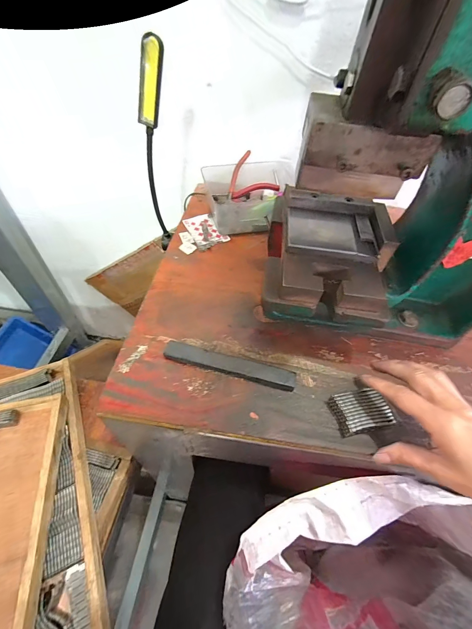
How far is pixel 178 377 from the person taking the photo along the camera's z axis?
1.055 feet

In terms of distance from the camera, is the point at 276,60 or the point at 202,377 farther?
the point at 276,60

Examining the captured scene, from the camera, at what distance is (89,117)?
0.707 meters

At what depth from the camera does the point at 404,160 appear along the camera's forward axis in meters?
0.239

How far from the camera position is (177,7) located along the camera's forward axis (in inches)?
15.97

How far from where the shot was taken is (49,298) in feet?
3.095

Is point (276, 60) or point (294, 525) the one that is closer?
point (294, 525)

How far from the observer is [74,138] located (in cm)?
72.1

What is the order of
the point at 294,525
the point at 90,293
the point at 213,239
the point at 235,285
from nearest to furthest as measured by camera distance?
the point at 294,525
the point at 235,285
the point at 213,239
the point at 90,293

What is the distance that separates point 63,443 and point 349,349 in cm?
43.3

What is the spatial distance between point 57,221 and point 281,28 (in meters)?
0.680

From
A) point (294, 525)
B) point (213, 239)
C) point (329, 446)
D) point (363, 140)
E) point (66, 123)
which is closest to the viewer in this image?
point (363, 140)

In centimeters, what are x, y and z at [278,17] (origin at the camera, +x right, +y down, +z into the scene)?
(6.1, -43.0, 41.0)

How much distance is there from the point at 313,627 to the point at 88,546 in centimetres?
36.1

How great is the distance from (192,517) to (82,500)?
15.4 centimetres

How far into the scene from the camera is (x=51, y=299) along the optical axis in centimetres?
95.0

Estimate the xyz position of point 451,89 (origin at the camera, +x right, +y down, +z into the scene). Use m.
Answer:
(0.113, -0.118, 0.148)

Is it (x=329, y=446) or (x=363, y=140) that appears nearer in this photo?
(x=363, y=140)

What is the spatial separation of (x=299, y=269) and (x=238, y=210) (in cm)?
21.1

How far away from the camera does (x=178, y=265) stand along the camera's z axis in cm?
44.0

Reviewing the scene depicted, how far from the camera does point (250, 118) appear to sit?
521mm

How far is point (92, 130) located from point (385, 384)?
0.871 meters

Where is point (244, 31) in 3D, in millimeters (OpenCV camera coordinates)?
(13, -423, 423)
